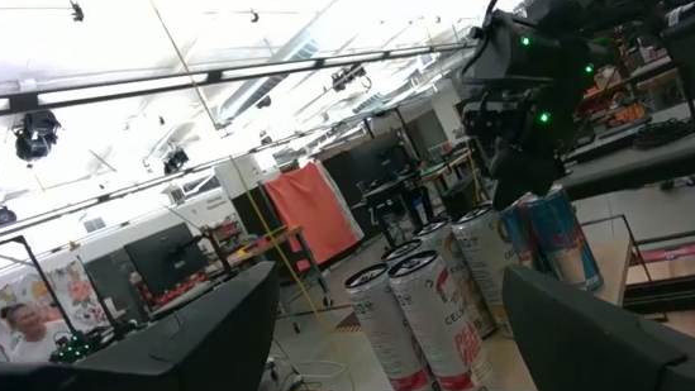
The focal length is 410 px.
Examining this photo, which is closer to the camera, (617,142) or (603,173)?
(603,173)

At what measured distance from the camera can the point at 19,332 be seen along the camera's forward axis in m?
3.327

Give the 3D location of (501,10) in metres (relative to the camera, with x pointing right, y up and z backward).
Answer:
(0.150, 0.179, -0.399)

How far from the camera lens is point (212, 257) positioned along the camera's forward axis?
348.6cm

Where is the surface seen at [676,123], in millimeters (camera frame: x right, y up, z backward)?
(786, 172, -961)

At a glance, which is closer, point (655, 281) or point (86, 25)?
point (655, 281)

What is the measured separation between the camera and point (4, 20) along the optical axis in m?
2.737

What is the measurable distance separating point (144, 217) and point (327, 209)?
2.040 meters

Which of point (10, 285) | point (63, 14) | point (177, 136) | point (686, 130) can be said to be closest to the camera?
point (686, 130)

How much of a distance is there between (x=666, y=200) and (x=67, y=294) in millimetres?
4764

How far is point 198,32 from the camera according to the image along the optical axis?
12.110 ft

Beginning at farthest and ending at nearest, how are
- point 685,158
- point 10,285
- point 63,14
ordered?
point 10,285 → point 63,14 → point 685,158

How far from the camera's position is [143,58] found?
3.666 metres

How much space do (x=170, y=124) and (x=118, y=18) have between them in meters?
1.568

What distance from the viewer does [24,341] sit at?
3322 millimetres

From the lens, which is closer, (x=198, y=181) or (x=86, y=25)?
(x=86, y=25)

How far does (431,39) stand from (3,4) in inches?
158.54

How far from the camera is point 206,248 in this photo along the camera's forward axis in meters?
3.580

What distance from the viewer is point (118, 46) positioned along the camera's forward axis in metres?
3.406

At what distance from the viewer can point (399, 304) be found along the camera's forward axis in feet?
1.316

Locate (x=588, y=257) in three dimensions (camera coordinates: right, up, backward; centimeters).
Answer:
(29.3, -7.6, -49.0)

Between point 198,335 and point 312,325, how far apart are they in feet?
14.188

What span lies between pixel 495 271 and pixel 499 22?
26.3 centimetres
